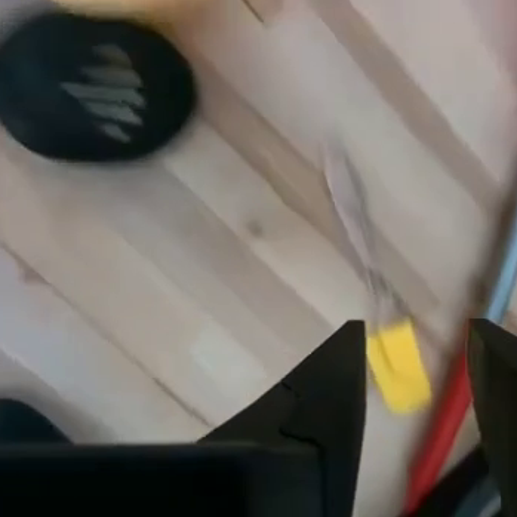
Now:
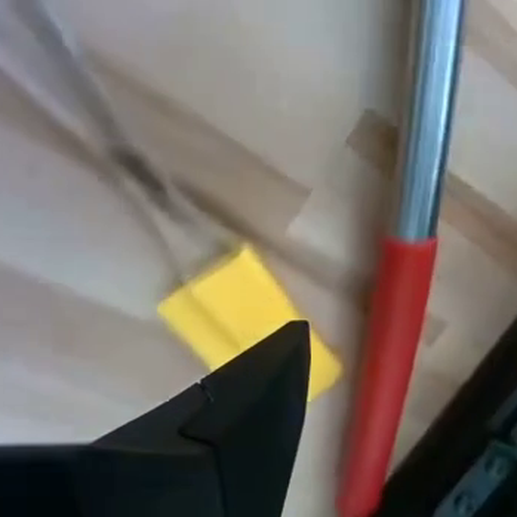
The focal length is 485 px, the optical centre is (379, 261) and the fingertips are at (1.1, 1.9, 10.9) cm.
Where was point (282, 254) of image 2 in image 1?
[420, 328]
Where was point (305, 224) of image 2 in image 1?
[433, 317]
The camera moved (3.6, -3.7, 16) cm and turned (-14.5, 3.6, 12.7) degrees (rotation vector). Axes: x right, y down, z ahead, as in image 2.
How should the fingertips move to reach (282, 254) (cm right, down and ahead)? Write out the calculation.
Same point in image 1: (420, 328)
Lens distortion: small
Without the rotation = (420, 328) rotated by (14.5, -3.6, -12.7) degrees = (390, 198)
Disparity in x = 390 - 282 = 108 px
Pixels from centre = 390 - 379 = 11 px
Depth = (focal length · move right - pixels from centre · move ahead) / disparity = (485 · 3.6 - 11 · 16) / 108 = (1746 - 176) / 108 = 1570 / 108 = 14.5 cm
Right of the camera = (x - centre x) · depth / focal length = (282 - 379) · 14.5 / 485 = -2.9 cm
Down from the camera = (y - centre y) · depth / focal length = (254 - 261) · 14.5 / 485 = -0.2 cm
Offset = (right, down, depth) - fingertips = (-2.9, -0.2, 14.5) - (1.1, 1.9, 10.9) = (-4.0, -2.1, 3.6) cm
Would closing now pinch that exact spot? no
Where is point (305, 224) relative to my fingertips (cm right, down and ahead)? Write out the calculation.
Same point in image 1: (433, 317)
Lens distortion: small
Without the rotation = (433, 317) rotated by (14.5, -3.6, -12.7) degrees = (400, 185)
Disparity in x = 400 - 305 = 95 px
Pixels from centre = 400 - 379 = 21 px
Depth = (focal length · move right - pixels from centre · move ahead) / disparity = (485 · 3.6 - 21 · 16) / 95 = (1746 - 336) / 95 = 1410 / 95 = 14.8 cm
Right of the camera = (x - centre x) · depth / focal length = (305 - 379) · 14.8 / 485 = -2.3 cm
Down from the camera = (y - centre y) · depth / focal length = (224 - 261) · 14.8 / 485 = -1.1 cm
Offset = (right, down, depth) - fingertips = (-2.3, -1.1, 14.8) - (1.1, 1.9, 10.9) = (-3.4, -3.0, 3.9) cm
Would closing now pinch that exact spot? no
